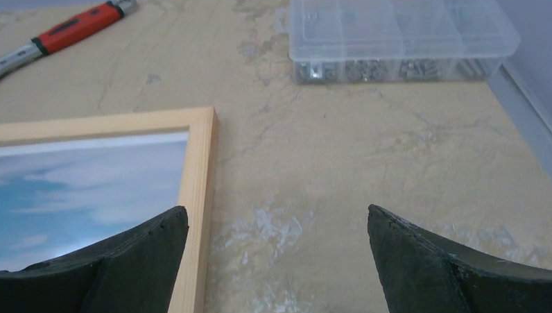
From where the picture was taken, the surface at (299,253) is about 20.9cm away.
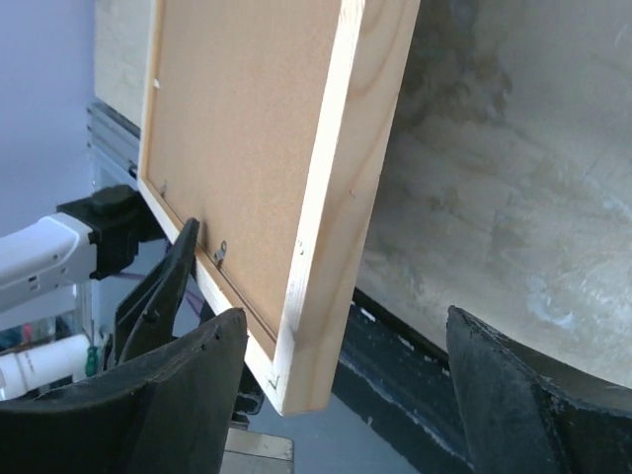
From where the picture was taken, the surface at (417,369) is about 37.4cm away.
